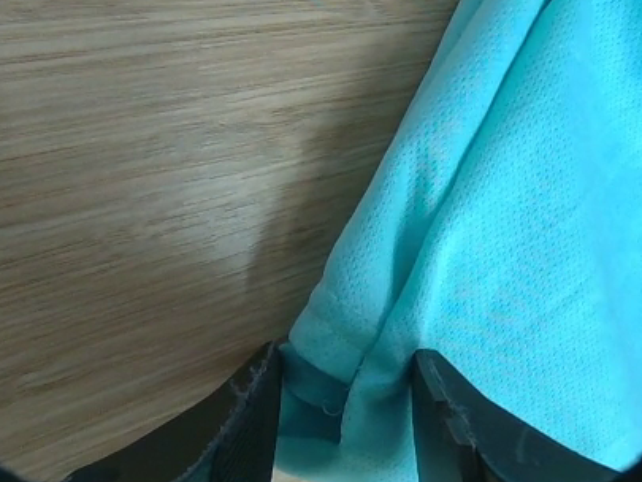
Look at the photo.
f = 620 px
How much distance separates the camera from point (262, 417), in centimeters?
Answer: It's about 11.4 cm away.
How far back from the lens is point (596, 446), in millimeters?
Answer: It's about 175 mm away.
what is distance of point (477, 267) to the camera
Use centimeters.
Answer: About 14.9 cm.
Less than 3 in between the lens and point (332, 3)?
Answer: No
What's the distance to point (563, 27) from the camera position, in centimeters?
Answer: Its depth is about 15.0 cm.
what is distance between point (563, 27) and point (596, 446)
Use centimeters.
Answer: Roughly 11.7 cm.
